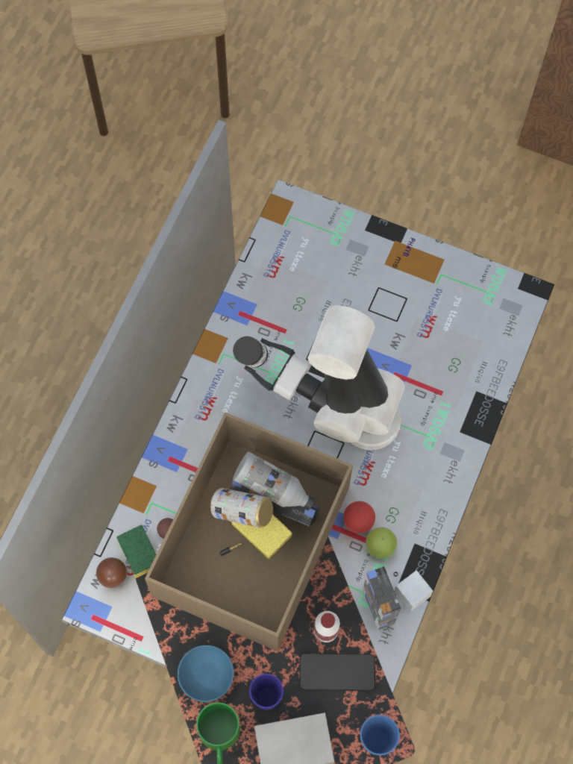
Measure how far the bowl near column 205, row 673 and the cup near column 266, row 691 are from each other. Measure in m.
~0.14 metres

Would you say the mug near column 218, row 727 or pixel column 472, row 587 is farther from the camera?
pixel column 472, row 587

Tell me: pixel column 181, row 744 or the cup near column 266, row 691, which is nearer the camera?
the cup near column 266, row 691

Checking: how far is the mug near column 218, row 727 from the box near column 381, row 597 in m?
~0.45 metres

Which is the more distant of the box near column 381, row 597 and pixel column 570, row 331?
pixel column 570, row 331

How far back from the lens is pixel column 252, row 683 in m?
~2.81 metres

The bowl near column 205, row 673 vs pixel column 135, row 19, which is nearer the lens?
the bowl near column 205, row 673

